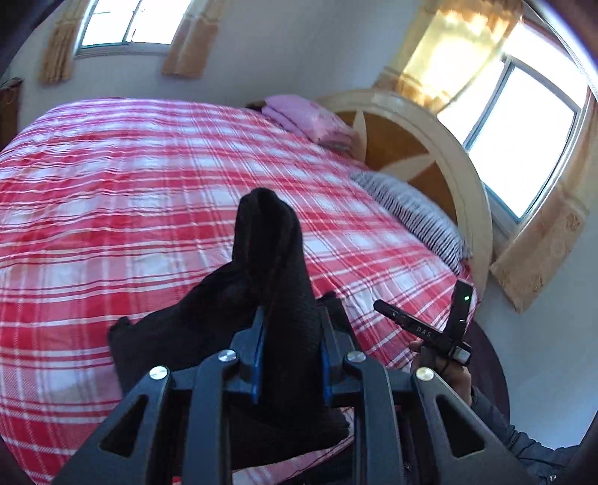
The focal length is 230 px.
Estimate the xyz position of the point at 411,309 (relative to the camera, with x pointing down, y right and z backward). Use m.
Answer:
(0.117, 0.257, -0.434)

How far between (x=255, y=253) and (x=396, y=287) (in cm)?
43.0

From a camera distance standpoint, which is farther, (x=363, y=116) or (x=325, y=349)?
(x=363, y=116)

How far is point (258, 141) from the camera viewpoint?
0.83 metres

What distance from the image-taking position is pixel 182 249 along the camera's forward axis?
1.095ft

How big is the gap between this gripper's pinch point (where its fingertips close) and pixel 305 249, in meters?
0.33

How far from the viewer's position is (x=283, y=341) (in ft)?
0.33

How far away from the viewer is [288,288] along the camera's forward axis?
0.12 meters

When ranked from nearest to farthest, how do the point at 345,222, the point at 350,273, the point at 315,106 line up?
the point at 350,273 → the point at 345,222 → the point at 315,106

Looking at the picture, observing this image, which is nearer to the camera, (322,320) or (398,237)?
(322,320)

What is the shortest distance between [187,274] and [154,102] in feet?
3.58

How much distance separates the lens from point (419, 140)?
3.283 feet

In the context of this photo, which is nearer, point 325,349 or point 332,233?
point 325,349

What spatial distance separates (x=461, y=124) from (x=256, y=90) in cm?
180.9

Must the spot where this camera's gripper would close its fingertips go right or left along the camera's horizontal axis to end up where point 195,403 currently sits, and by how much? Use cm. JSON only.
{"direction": "left", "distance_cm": 2.9}

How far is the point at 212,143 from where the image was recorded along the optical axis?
655mm

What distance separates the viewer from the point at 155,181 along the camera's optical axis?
0.41 metres

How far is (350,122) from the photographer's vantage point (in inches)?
53.36

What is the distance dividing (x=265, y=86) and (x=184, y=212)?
2117mm

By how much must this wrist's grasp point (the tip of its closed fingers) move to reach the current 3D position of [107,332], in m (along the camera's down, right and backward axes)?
(0.058, -0.216, -0.062)

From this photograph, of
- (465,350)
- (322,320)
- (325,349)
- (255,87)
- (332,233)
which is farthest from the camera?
(255,87)

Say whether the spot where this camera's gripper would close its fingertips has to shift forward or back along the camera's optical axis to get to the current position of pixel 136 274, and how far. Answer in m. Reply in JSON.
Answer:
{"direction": "forward", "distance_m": 0.136}

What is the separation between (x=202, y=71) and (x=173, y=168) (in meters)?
1.69

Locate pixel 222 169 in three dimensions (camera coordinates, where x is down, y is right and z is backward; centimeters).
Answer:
(-22.3, -18.1, -55.2)

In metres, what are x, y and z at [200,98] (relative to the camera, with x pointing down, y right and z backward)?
(-1.422, -0.830, -1.610)

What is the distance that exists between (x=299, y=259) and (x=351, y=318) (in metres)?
0.28

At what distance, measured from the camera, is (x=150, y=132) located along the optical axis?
567 millimetres
